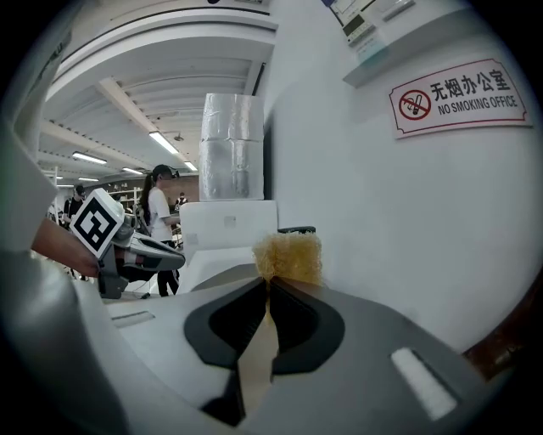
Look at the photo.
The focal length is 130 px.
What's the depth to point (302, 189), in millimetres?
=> 478 mm or so.
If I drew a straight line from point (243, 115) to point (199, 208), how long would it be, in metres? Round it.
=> The distance is about 0.60 m.
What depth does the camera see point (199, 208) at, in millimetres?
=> It's about 587 mm away.
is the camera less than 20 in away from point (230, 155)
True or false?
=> False
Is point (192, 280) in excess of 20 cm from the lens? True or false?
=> True
